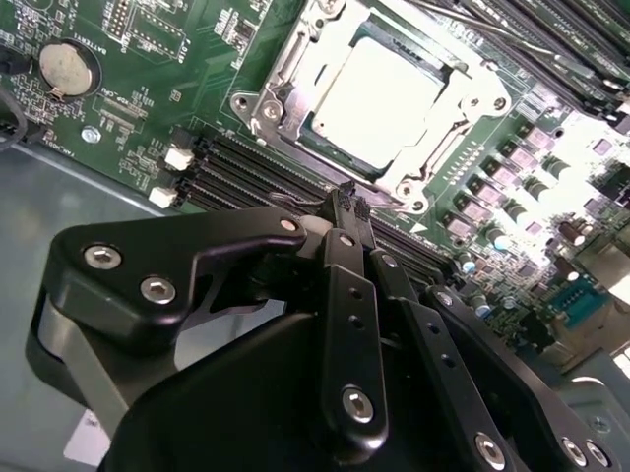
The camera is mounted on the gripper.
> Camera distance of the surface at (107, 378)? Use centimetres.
approximately 6.5 cm
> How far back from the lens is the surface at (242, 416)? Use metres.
approximately 0.063 m
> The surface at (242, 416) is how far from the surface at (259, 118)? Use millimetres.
approximately 128 mm
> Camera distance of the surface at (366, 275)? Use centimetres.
approximately 12.2 cm
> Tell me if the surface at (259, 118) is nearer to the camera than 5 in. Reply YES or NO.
NO
